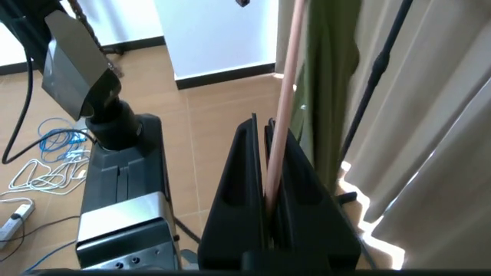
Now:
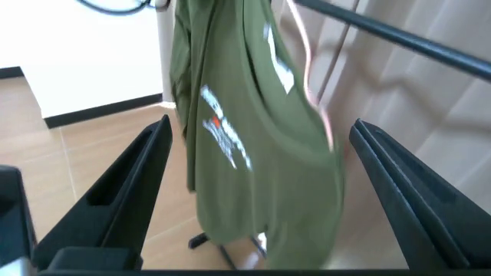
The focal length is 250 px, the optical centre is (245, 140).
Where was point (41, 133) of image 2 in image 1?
[173, 93]
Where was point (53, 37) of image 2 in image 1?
[188, 9]
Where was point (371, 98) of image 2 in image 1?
out of view
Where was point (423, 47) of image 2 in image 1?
out of view
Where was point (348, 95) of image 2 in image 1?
out of view
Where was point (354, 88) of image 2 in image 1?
out of view
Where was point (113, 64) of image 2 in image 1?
[234, 34]
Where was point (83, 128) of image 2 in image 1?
[203, 92]
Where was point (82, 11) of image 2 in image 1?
out of view
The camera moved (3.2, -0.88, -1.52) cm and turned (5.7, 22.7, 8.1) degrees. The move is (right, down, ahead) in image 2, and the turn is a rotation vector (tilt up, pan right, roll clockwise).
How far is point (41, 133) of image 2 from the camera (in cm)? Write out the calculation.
In image 1: (173, 93)
Lens distortion: too large to triangulate
Estimated depth ≈ 166.1 cm
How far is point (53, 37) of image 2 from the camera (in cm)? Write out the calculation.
In image 1: (188, 9)
Lens distortion: too large to triangulate
Estimated depth ≈ 143.8 cm
